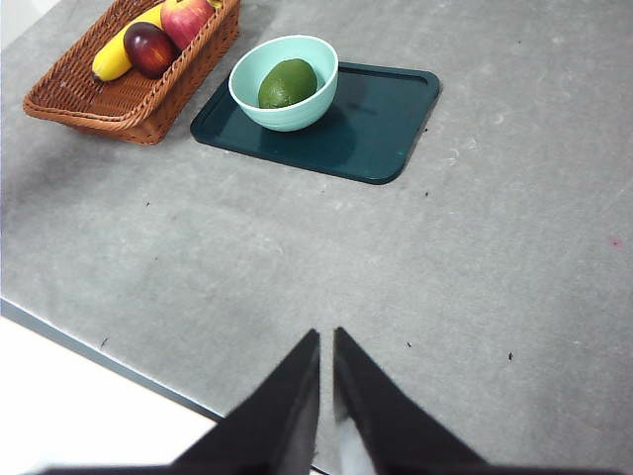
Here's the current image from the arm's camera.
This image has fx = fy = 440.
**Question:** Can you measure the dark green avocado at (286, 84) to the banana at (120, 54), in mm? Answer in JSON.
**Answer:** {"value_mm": 266}

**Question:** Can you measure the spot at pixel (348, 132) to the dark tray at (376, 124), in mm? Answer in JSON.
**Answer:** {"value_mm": 31}

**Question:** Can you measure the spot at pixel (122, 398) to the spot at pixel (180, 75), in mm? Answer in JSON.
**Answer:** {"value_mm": 350}

